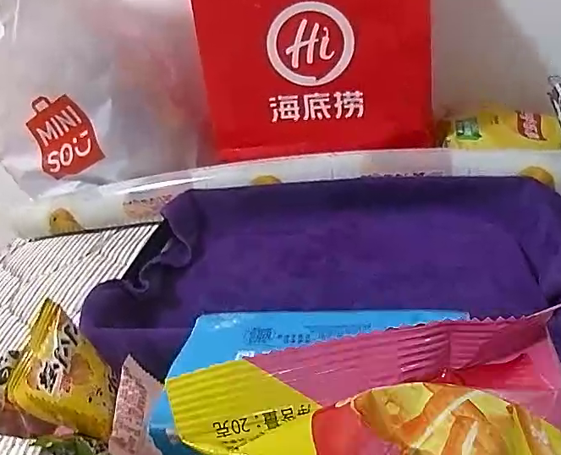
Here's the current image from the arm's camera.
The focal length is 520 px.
Question: Estimate how far from the lens pixel column 236, row 81 is.
Answer: About 52.3 cm

Question: How do pixel column 58, row 386 and pixel column 347, row 204 compare, which is closer to the camera?
Answer: Pixel column 58, row 386

Question: distance from camera to pixel column 288, row 4?
Answer: About 46.7 cm

Question: What distance is pixel column 200, row 409 from the camera at?
Answer: About 9.8 cm

Question: Which is farther from the spot the photo was taken from, pixel column 19, row 375 or pixel column 455, row 230?
Answer: Pixel column 455, row 230

